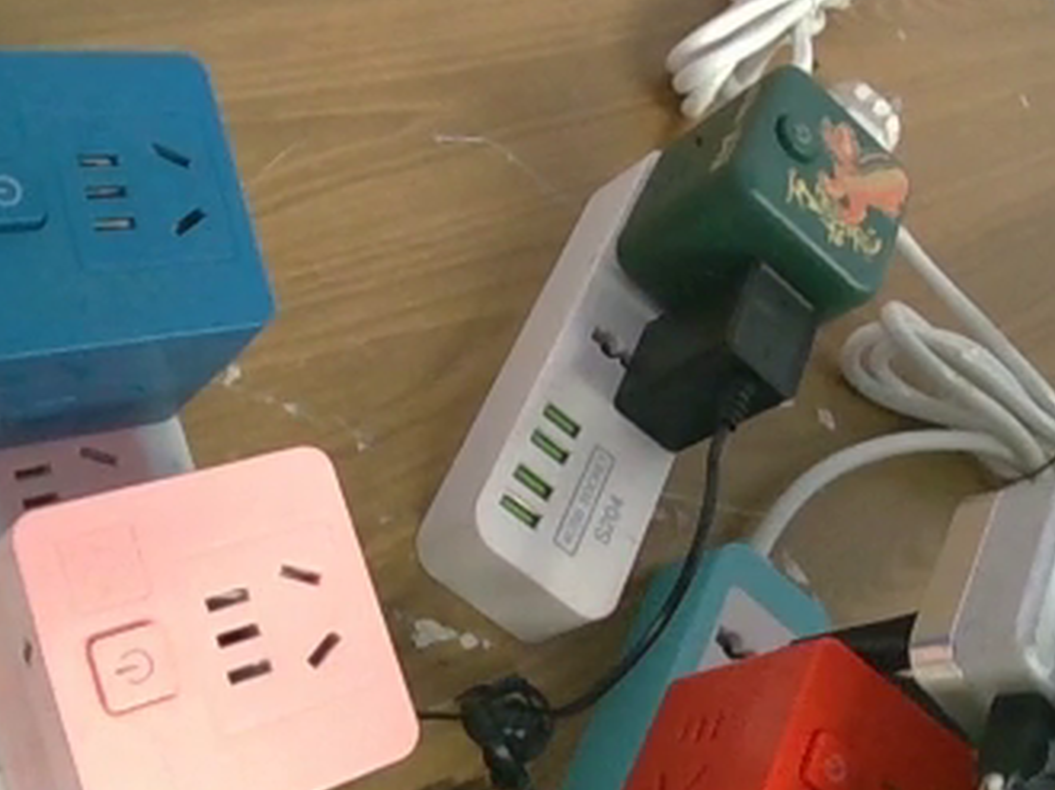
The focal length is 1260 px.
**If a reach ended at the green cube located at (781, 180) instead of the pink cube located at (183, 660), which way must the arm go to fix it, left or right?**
left

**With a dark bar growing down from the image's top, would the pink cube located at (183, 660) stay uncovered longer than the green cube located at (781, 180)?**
yes

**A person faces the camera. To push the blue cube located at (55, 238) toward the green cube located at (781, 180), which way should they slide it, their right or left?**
left

